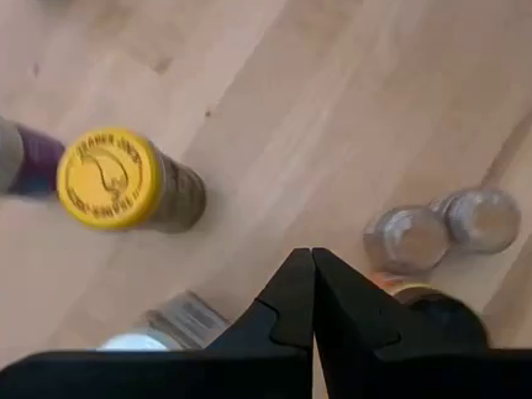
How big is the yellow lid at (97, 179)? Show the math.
Real size ≈ 4.7 cm
Opposite edges: (58, 179), (161, 179)
Size in the image = 161 - 58 = 103 px
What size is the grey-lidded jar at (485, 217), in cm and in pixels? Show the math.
Real size ≈ 3.9 cm
Opposite edges: (450, 234), (516, 203)
Size in the image = √((516 - 450)² + (234 - 203)²) = 73 px
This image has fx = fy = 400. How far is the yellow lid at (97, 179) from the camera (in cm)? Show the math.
Distance = focal length × real size / size in the image = 400 × 4.7 / 103 = 18.3 cm
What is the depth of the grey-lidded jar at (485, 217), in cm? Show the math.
Distance = focal length × real size / size in the image = 400 × 3.9 / 73 = 21.4 cm
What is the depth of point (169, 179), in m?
0.201
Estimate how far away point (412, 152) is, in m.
0.284
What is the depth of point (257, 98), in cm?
29.2
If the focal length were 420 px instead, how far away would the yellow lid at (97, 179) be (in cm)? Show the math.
Distance = focal length × real size / size in the image = 420 × 4.7 / 103 = 19.2 cm
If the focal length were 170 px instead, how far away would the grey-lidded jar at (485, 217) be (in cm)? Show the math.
Distance = focal length × real size / size in the image = 170 × 3.9 / 73 = 9.1 cm
